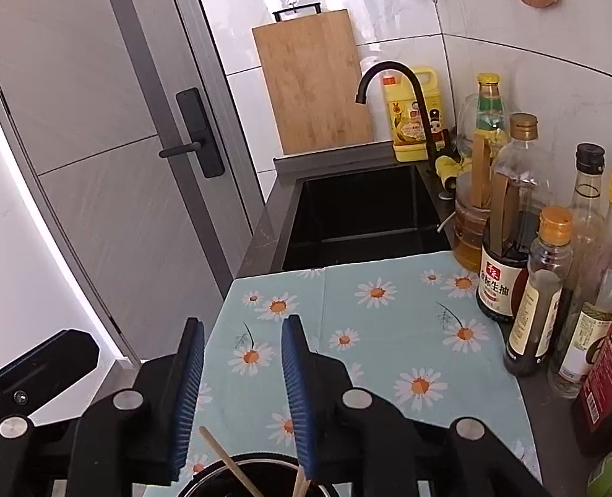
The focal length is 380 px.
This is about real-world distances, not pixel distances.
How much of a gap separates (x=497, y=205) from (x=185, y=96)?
2.968 feet

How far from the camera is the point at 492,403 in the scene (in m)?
0.363

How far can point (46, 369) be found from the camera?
0.114 meters

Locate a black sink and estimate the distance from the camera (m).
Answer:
(361, 221), 1.042 m

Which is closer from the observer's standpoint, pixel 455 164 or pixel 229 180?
pixel 455 164

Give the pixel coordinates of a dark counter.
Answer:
(547,419)

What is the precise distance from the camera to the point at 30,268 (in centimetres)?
123.3

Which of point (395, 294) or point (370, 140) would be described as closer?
point (395, 294)

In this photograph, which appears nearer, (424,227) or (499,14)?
(499,14)

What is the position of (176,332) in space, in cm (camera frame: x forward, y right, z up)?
(156.9, -55.9, -37.4)

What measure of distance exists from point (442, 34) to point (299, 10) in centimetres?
37.6

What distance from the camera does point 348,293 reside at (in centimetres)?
58.3

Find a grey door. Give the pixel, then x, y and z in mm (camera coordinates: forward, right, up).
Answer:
(96,122), at (1058, -674, 417)

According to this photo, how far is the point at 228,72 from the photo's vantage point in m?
0.942

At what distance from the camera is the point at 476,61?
2.135 feet

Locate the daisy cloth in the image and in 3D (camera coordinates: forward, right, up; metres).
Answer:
[399,320], at (0.511, 0.131, -0.098)

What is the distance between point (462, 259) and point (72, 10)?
1.243 meters

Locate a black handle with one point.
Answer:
(192, 147)

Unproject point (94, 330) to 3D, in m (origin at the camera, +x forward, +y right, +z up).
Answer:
(1.575, -0.988, -0.401)

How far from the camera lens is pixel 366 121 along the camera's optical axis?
0.967 m

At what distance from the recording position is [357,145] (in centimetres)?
100.7

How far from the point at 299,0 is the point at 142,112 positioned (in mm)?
584
